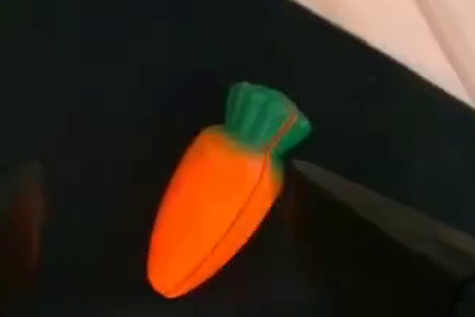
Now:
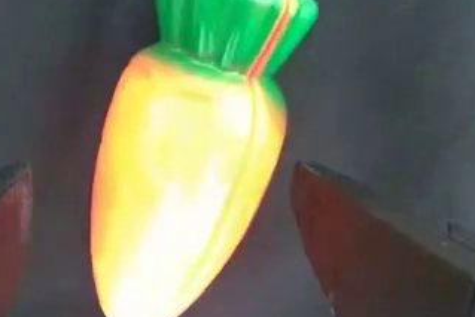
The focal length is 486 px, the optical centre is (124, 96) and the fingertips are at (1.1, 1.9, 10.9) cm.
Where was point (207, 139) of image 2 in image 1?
[235, 179]
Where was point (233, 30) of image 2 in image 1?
[261, 123]
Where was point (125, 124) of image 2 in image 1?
[189, 166]
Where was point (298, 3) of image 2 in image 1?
[298, 116]
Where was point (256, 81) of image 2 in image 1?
[269, 153]
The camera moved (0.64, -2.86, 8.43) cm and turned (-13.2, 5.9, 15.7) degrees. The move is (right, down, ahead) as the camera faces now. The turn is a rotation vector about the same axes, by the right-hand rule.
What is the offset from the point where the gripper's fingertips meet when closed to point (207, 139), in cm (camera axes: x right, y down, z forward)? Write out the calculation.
Same point in image 1: (235, 179)
Lens distortion: small
With the camera's turn undone = (235, 179) rotated by (13.2, -5.9, -15.7) degrees = (186, 41)
Shift in y = 41 - 139 = -98 px
Pixels from centre = 41 - 96 = -55 px
Depth = (focal length * move down - pixels from centre * move ahead) / shift = (486 * (-2.86) - (-55) * 8.43) / (-98) = (-1389.96 - (-463.65)) / (-98) = -926.31 / (-98) = 9.5 cm
Right of the camera = (x - centre x) * depth / focal length = (207 - 124) * 9.5 / 486 = 1.6 cm
Down from the camera = (y - centre y) * depth / focal length = (139 - 96) * 9.5 / 486 = 0.8 cm
Offset = (right, down, depth) - fingertips = (1.6, 0.8, 9.5) - (1.1, 1.9, 10.9) = (0.5, -1.1, -1.4) cm
Between the fingers? maybe
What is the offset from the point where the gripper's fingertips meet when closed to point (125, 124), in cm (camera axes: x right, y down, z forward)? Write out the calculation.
Same point in image 1: (189, 166)
Lens distortion: small
With the camera's turn undone = (189, 166) rotated by (13.2, -5.9, -15.7) degrees = (140, 41)
Shift in y = 41 - 124 = -83 px
Pixels from centre = 41 - 96 = -55 px
Depth = (focal length * move down - pixels from centre * move ahead) / shift = (486 * (-2.86) - (-55) * 8.43) / (-83) = (-1389.96 - (-463.65)) / (-83) = -926.31 / (-83) = 11.2 cm
Right of the camera = (x - centre x) * depth / focal length = (125 - 124) * 11.2 / 486 = 0.0 cm
Down from the camera = (y - centre y) * depth / focal length = (124 - 96) * 11.2 / 486 = 0.6 cm
Offset = (right, down, depth) - fingertips = (0.0, 0.6, 11.2) - (1.1, 1.9, 10.9) = (-1.1, -1.3, 0.3) cm
Between the fingers? maybe
